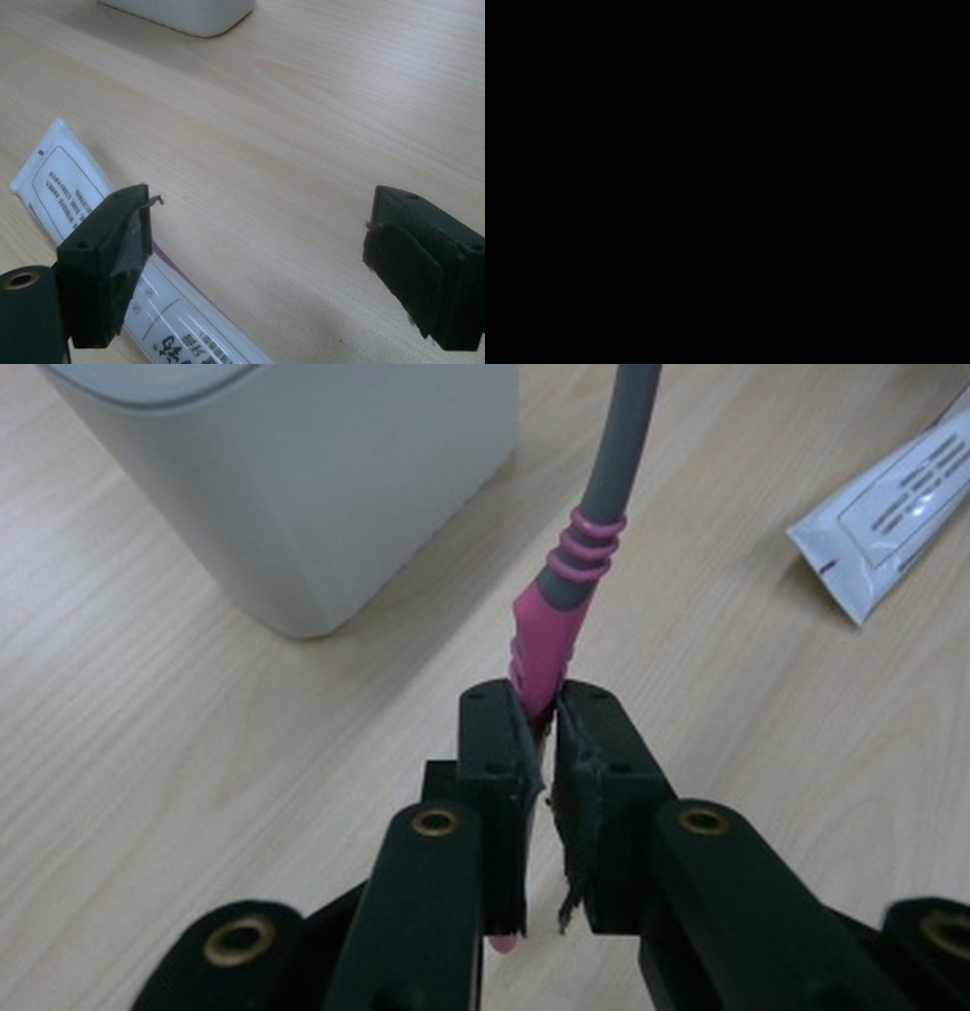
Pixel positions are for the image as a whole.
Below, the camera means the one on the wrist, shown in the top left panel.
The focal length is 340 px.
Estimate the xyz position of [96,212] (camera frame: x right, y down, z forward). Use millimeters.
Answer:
(-35, 7, 79)

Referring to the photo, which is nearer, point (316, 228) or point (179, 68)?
point (316, 228)

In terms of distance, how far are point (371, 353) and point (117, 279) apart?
0.355ft

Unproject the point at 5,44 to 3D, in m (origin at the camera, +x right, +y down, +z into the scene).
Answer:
(-0.191, -0.111, 0.262)

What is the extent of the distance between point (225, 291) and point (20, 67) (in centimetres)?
22.9

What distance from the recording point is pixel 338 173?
7.10 inches

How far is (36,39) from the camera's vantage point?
0.264 m

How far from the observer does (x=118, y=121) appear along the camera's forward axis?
0.681ft

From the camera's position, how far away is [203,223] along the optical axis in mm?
166

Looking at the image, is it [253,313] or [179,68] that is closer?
[253,313]

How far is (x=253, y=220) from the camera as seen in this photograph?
0.166m

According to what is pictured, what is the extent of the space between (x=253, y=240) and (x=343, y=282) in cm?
4.4

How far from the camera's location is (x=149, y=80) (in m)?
0.229

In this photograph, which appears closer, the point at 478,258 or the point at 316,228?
the point at 478,258

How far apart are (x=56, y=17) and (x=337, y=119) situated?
0.826 feet

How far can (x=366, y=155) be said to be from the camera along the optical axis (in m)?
0.186

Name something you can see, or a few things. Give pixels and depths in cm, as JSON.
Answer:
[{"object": "white tube", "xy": [66, 186], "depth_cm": 15.2}]

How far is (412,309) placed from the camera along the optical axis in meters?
0.080
